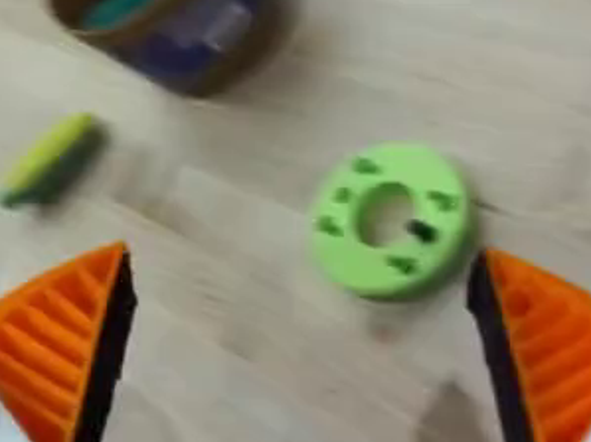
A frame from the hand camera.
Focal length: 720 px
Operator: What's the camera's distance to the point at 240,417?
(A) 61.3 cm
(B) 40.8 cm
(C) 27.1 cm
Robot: (B)
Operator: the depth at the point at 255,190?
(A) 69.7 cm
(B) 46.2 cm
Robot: (B)
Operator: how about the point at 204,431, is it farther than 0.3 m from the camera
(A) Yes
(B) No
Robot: (A)
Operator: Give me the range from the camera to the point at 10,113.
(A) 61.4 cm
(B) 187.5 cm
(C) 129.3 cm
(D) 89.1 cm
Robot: (A)
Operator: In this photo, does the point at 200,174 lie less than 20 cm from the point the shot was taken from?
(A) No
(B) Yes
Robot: (A)
